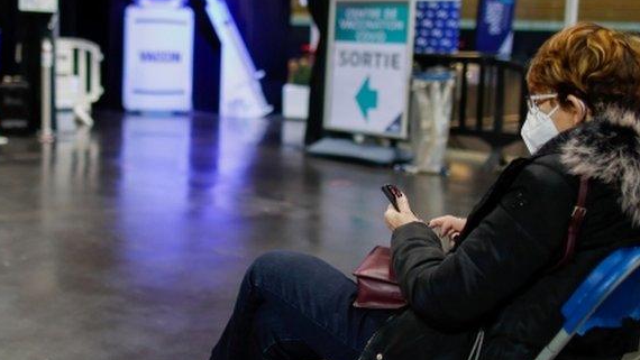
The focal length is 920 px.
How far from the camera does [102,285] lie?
403cm

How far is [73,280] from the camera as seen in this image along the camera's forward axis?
4074 mm

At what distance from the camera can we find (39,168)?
714 centimetres

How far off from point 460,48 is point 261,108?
2.73 m

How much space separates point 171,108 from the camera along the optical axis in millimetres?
11811

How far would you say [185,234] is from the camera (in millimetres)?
5034

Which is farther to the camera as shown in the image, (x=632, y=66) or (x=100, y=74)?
(x=100, y=74)

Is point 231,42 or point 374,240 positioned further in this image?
point 231,42

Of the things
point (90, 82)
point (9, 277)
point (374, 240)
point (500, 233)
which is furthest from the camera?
point (90, 82)

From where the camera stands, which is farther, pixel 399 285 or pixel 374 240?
pixel 374 240

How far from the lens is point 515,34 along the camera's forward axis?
38.5ft

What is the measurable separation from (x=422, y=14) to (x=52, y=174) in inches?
144

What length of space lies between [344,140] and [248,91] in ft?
12.8

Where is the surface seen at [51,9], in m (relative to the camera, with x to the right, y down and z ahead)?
(-2.65, -1.69, 8.87)

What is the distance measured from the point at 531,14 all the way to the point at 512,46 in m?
0.48

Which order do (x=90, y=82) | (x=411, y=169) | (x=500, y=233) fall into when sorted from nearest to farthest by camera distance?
(x=500, y=233) < (x=411, y=169) < (x=90, y=82)

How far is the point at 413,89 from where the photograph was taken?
7.69m

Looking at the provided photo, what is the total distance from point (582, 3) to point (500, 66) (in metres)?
3.42

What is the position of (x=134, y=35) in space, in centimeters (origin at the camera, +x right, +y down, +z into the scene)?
(-238, -186, 1160)

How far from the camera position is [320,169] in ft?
25.1

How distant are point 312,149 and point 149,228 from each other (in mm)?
3402

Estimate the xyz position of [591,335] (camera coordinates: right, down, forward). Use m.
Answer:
(0.50, 0.29, 1.74)

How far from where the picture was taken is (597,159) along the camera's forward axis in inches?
63.4
